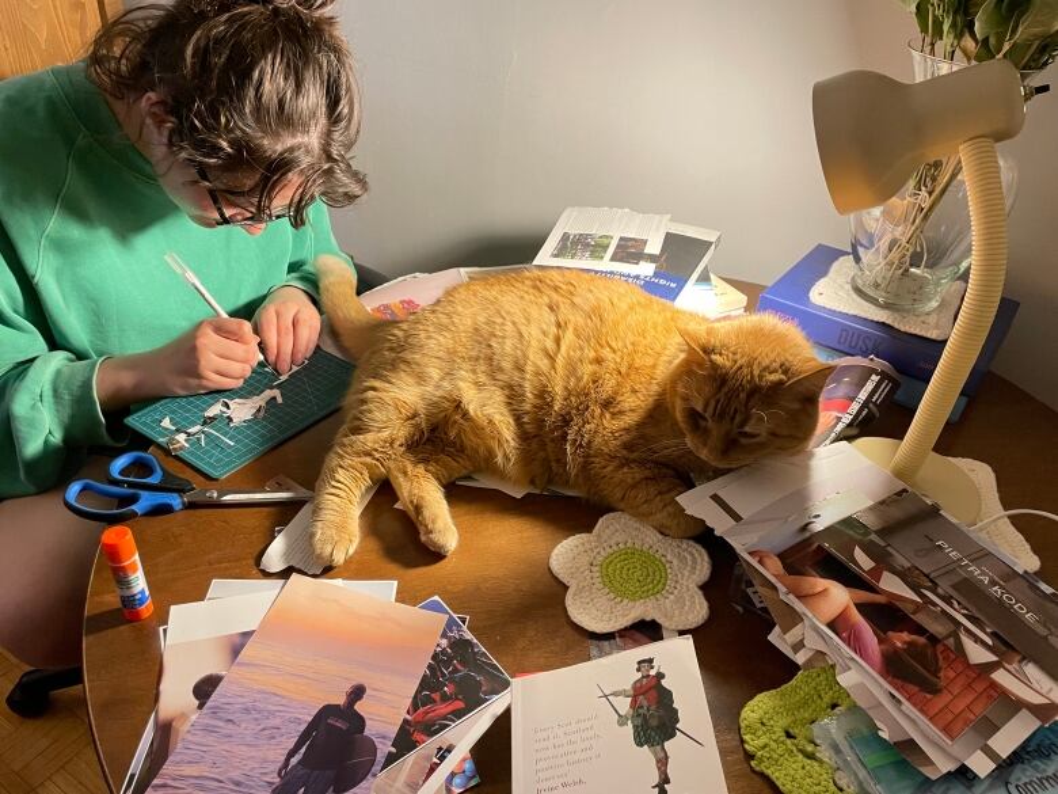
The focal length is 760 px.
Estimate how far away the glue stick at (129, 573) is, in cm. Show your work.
Opposite edges: (111, 526), (143, 620)
Real size across the view ≈ 10.0 cm
Size in the image = √((143 - 111)² + (620 - 526)²) = 99 px
Distance = focal length · real size / size in the image = 760 · 10.0 / 99 = 76.8 cm
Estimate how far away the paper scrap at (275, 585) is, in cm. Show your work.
Opposite edges: (207, 590), (397, 589)
Real size across the view ≈ 21.3 cm
Size in the image = √((397 - 207)² + (590 - 589)²) = 190 px
Distance = focal length · real size / size in the image = 760 · 21.3 / 190 = 85.2 cm
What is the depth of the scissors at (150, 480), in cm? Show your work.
Opposite edges: (79, 516), (308, 491)
Real size across the view ≈ 28.7 cm
Size in the image = √((308 - 79)² + (516 - 491)²) = 230 px
Distance = focal length · real size / size in the image = 760 · 28.7 / 230 = 94.8 cm
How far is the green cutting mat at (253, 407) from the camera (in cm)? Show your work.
Opposite edges: (135, 433), (346, 360)
Real size across the view ≈ 32.2 cm
Size in the image = √((346 - 135)² + (433 - 360)²) = 223 px
Distance = focal length · real size / size in the image = 760 · 32.2 / 223 = 109.7 cm
